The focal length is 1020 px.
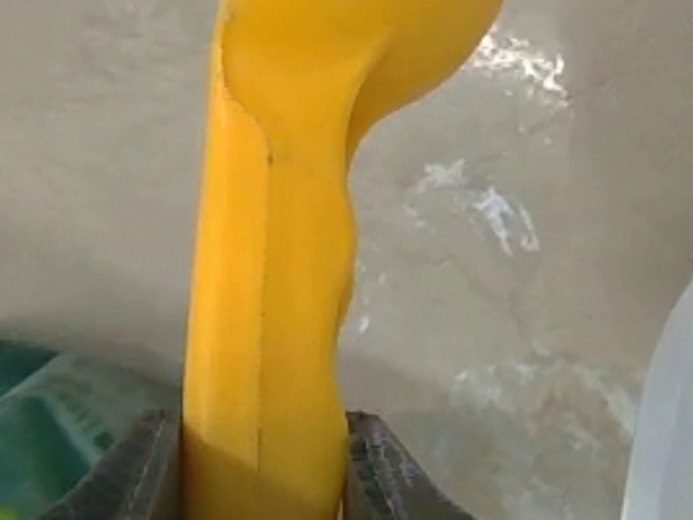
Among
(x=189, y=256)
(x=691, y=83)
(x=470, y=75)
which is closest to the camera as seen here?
(x=691, y=83)

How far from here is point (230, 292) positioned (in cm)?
13.4

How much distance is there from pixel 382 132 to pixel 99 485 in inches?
9.71

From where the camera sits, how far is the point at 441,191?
1.092ft

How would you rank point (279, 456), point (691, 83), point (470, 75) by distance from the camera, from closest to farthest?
point (279, 456) → point (691, 83) → point (470, 75)

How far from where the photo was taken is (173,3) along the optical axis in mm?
380

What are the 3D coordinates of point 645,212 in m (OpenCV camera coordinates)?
(0.087, -0.014, 0.306)

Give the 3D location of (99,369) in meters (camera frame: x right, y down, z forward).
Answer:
(-0.088, 0.039, 0.353)

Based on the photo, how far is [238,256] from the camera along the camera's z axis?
0.447ft

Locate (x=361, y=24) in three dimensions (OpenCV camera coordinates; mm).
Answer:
(2, -34, 148)

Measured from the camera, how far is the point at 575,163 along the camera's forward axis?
315mm

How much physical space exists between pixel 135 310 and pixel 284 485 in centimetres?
26.8

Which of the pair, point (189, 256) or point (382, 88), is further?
point (189, 256)

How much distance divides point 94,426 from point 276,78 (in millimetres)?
199

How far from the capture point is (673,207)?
0.994ft

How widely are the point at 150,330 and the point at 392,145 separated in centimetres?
11.7

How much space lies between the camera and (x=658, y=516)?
224 mm

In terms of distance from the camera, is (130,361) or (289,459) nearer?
(289,459)

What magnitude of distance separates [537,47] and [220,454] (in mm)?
228

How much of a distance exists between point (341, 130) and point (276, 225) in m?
0.018

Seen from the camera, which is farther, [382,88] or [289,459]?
[382,88]

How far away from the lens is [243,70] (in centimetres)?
14.5

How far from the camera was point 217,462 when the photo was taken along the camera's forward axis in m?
0.126
